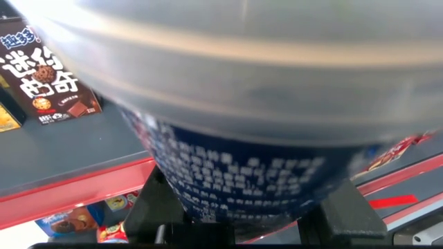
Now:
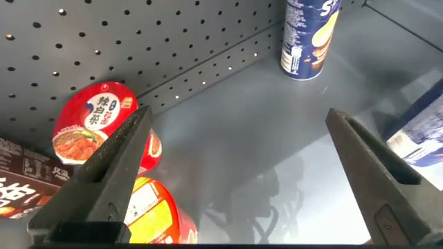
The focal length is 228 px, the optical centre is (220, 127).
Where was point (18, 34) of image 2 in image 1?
out of view
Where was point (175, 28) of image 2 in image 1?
out of view
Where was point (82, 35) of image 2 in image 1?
out of view
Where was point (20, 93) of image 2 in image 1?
out of view
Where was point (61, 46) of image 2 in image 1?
out of view
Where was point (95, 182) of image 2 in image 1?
on the gripper
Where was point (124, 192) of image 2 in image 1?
on the gripper
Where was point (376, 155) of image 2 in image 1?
on the gripper
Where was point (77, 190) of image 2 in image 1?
on the gripper
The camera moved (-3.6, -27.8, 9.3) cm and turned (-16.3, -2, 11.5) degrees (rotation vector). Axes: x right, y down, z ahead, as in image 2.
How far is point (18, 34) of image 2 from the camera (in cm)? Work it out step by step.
Same point in image 1: out of view, so can't triangulate
Estimated depth ≈ 19.7 cm
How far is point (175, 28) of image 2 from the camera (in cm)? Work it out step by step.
Same point in image 1: out of view, so can't triangulate
Estimated depth ≈ 26.9 cm
